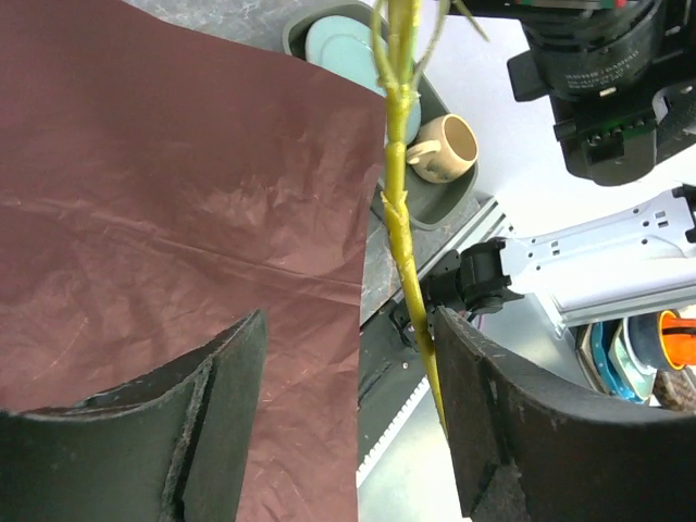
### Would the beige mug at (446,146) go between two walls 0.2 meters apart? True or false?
true

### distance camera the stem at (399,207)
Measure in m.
about 0.121 meters

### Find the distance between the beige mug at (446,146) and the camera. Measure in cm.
about 64.3 centimeters

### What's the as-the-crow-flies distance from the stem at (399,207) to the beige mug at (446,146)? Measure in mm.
about 560 millimeters

